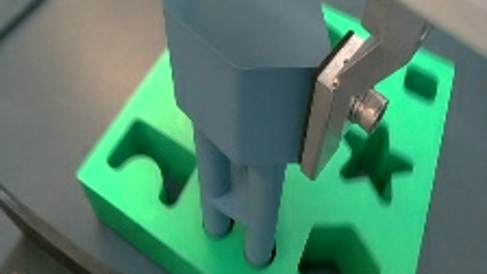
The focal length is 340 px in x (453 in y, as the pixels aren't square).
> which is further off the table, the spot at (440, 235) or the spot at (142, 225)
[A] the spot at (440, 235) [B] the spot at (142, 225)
[B] the spot at (142, 225)
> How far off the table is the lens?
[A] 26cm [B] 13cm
[A] 26cm
